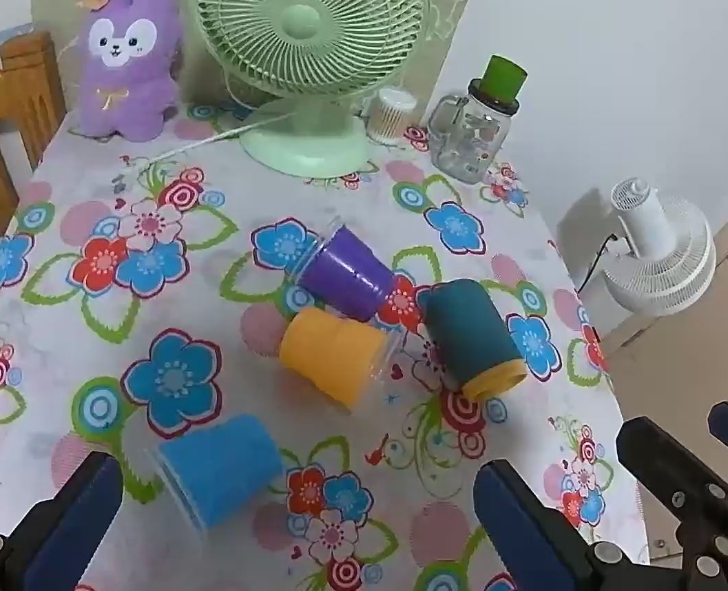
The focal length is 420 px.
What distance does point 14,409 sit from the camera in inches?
9.88

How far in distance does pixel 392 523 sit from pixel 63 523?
0.938ft

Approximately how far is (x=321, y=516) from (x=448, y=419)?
0.476 ft

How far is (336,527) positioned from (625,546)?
33.9cm

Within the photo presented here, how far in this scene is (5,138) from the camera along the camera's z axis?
0.469 metres

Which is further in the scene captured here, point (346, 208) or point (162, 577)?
point (346, 208)

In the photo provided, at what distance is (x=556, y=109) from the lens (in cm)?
66.8

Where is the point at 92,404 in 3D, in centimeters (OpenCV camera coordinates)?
(-21.6, 8.6, 28.1)

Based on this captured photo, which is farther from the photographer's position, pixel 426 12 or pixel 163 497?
pixel 426 12

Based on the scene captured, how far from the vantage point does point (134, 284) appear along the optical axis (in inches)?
13.92

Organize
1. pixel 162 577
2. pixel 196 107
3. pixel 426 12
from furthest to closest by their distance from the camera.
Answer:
pixel 196 107
pixel 426 12
pixel 162 577

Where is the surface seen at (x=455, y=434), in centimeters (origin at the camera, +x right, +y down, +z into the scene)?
(8.6, 12.3, 36.2)

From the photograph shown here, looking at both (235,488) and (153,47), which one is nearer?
(235,488)

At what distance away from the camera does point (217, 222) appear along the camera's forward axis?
0.426 meters

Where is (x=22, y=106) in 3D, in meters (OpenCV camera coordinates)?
(-0.464, -0.289, 0.409)

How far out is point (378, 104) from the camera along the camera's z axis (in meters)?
0.558

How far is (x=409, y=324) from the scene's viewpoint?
1.370 feet

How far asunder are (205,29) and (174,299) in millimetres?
270

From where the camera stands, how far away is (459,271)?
482 mm

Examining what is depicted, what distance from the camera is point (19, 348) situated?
0.281 metres

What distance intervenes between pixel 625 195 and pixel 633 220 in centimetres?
5.0

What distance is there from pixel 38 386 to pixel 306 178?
1.233 ft

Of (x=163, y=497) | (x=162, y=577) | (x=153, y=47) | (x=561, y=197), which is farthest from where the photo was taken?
(x=561, y=197)
